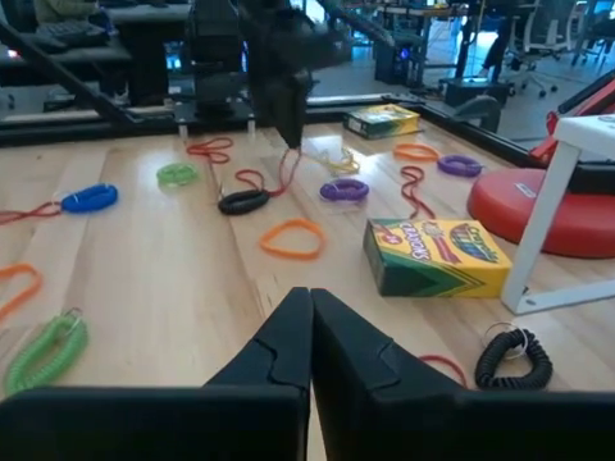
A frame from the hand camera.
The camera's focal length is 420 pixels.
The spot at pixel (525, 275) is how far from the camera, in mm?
288 mm
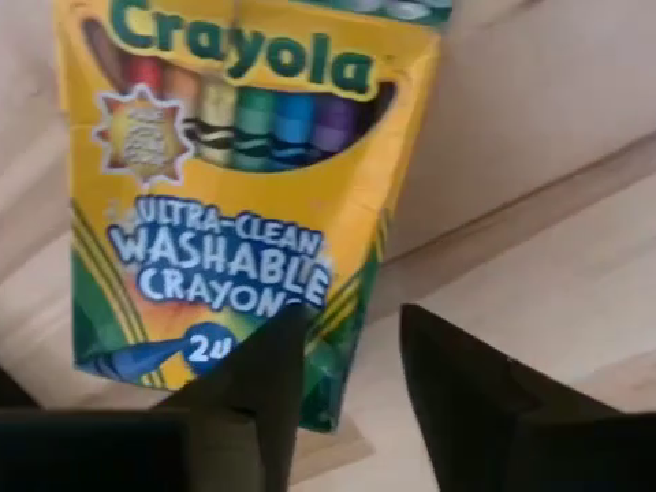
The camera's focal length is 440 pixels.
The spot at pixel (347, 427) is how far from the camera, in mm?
140 mm
